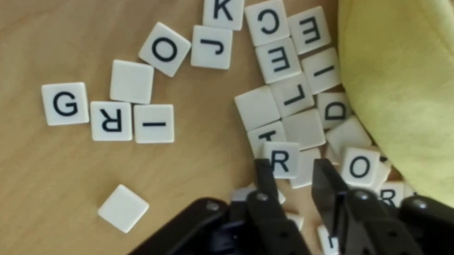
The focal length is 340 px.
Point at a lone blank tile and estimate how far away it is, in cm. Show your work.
Location: (124, 208)
Endpoints: (108, 197), (138, 221)
Apparent size = √((138 − 108)² + (221 − 197)²) = 38 px
True size ≈ 1.9 cm
Depth = focal length × true size / apparent size = 340 × 1.9 / 38 = 17.0 cm
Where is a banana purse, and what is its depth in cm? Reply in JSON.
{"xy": [398, 85], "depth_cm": 14.9}
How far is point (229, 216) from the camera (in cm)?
12.1
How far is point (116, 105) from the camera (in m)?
0.165
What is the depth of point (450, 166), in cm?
16.5
